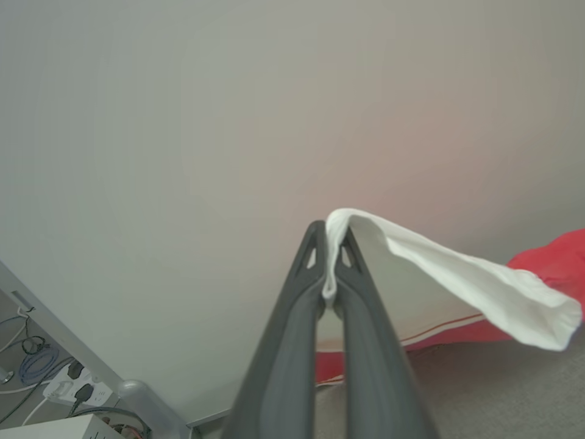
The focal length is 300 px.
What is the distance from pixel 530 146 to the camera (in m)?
0.361

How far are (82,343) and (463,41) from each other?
0.603 m

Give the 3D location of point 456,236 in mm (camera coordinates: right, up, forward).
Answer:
(239, -24, 418)

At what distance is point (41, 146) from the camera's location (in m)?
0.289

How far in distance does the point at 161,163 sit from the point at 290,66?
0.163m

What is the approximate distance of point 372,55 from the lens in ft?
0.955

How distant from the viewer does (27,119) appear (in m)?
0.276

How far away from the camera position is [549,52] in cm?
30.4

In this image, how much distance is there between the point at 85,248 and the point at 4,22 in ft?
0.731

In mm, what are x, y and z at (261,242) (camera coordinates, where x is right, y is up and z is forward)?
(-39, -28, 382)

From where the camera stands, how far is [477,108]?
0.327m

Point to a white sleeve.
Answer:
(475, 287)

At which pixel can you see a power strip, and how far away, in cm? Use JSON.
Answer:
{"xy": [74, 390], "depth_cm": 78.5}

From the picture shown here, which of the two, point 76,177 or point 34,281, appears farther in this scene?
point 34,281

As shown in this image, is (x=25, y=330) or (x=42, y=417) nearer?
(x=42, y=417)

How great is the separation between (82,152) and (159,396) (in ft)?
1.356

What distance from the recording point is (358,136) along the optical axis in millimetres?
331

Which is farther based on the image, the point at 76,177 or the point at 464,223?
the point at 464,223

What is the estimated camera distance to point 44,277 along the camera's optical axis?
36.1 cm
